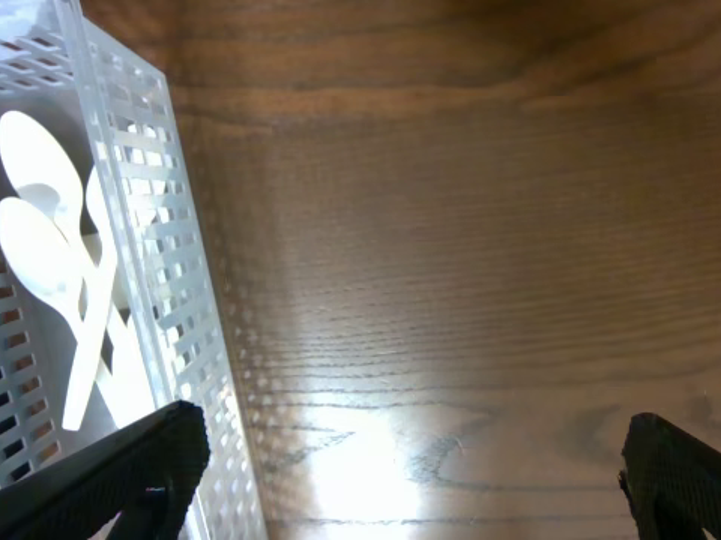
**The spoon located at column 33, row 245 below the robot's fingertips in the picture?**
no

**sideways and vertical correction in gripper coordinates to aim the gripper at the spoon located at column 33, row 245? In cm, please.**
left 20.6 cm, down 2.6 cm

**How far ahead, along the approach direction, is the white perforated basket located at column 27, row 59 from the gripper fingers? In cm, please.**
16.5 cm

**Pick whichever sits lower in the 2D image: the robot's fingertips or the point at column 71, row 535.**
the point at column 71, row 535

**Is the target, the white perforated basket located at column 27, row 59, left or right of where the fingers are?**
left

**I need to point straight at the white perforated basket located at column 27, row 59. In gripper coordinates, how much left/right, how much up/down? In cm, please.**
left 17.5 cm, up 6.7 cm

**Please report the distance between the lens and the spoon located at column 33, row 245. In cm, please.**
26.2 cm

